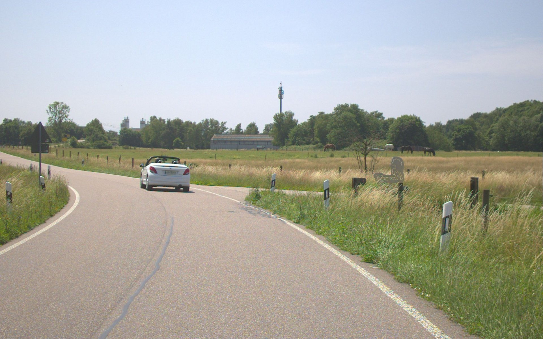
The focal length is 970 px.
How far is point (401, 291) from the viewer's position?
11.7 metres

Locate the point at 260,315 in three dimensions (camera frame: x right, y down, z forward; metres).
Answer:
(-0.09, 1.51, 9.82)

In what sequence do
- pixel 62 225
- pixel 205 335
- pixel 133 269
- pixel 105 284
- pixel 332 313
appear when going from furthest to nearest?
1. pixel 62 225
2. pixel 133 269
3. pixel 105 284
4. pixel 332 313
5. pixel 205 335

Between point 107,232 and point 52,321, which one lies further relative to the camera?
point 107,232

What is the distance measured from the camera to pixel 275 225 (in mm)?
23759

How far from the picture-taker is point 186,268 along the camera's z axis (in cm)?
1406

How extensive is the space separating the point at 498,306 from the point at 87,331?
12.3 feet

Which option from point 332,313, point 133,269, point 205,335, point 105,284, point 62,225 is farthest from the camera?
point 62,225

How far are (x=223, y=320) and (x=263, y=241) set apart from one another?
953 centimetres

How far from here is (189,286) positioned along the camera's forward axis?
39.6ft

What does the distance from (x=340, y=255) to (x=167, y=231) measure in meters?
5.47

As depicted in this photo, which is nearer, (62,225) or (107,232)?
(107,232)

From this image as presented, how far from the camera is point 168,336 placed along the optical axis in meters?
8.65

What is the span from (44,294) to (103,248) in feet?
19.5

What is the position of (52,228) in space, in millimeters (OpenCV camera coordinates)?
(-5015, 1441, 22410)

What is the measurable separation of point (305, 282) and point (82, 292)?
284 centimetres

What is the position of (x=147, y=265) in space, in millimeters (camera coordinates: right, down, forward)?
(-1835, 1476, 14524)

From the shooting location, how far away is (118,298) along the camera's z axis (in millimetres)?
11100

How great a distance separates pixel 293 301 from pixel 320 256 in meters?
5.51

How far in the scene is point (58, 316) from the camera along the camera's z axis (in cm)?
994

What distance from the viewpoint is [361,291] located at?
11.8 m

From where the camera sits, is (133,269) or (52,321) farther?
(133,269)

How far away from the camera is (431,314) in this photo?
9999 mm
